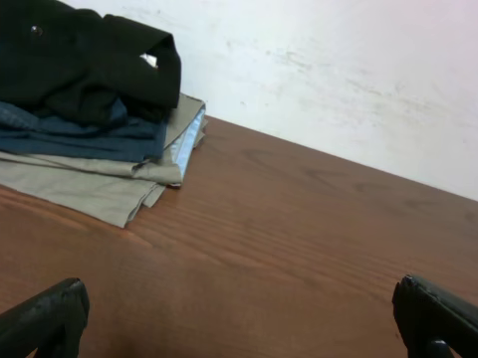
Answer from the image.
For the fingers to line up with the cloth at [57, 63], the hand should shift 202 mm to the left.
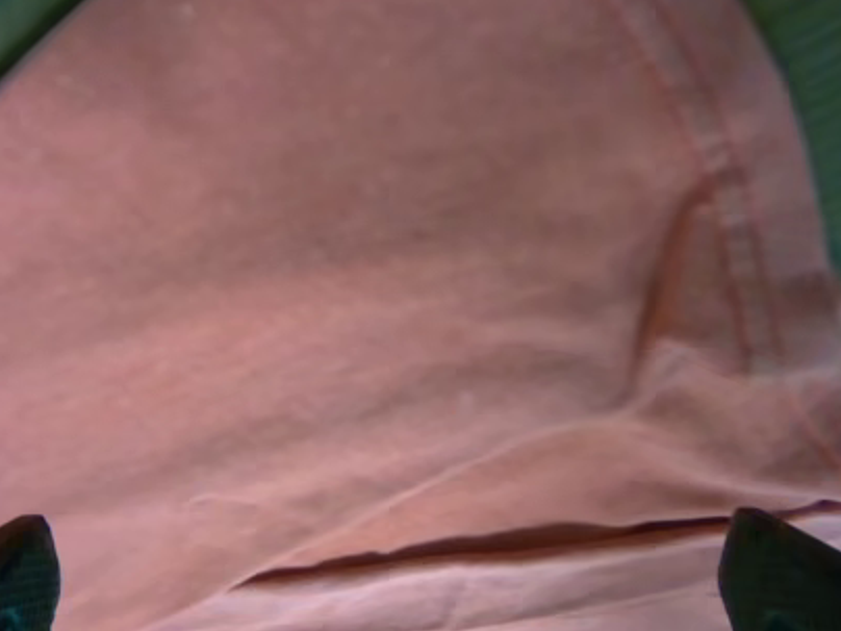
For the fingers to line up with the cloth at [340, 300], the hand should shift 11 mm to the left.
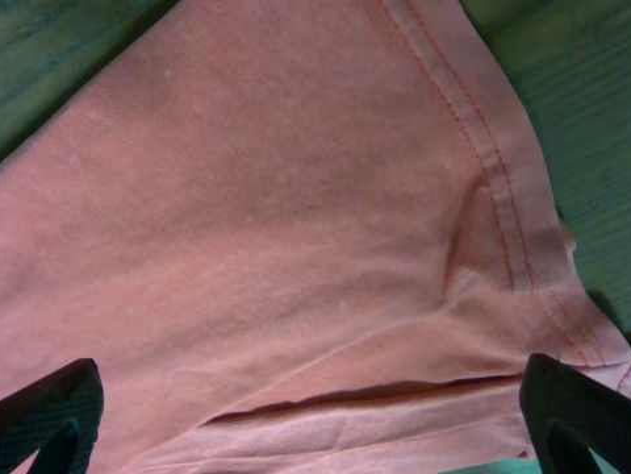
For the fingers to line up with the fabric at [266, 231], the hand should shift 16 mm to the left.
